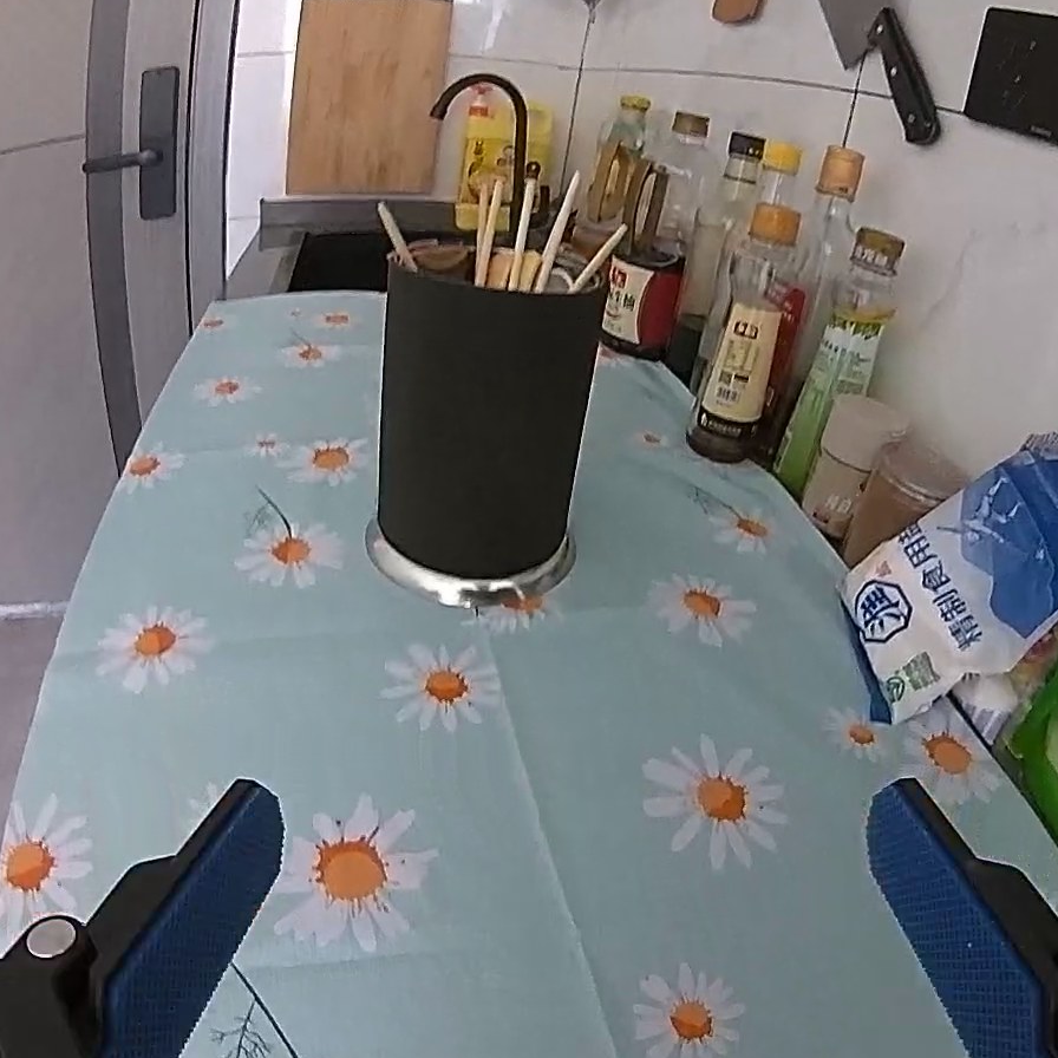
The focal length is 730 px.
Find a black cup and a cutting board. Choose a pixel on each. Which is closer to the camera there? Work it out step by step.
Black cup: at (484, 423), depth ≈ 32.4 cm
Cutting board: at (367, 92), depth ≈ 96.2 cm
Depths: 32.4 < 96.2
Closer to the camera: black cup
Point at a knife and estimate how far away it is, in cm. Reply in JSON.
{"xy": [866, 11], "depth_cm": 40.8}
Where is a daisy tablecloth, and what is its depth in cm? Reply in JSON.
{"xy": [530, 814], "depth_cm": 28.1}
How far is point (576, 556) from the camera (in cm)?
42.4
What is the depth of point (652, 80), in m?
0.798
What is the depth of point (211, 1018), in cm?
18.7
